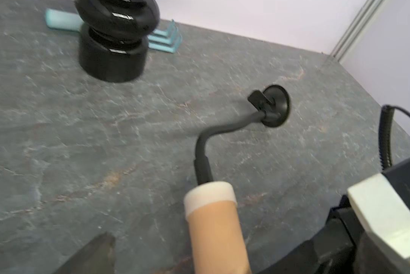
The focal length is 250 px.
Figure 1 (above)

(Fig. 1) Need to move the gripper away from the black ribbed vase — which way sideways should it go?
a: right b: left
a

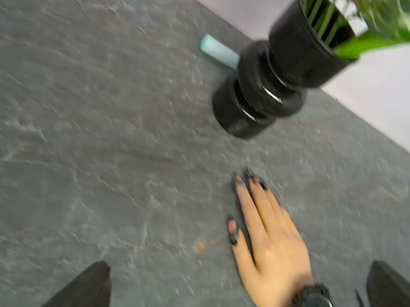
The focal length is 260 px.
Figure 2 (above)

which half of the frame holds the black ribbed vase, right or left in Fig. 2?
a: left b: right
b

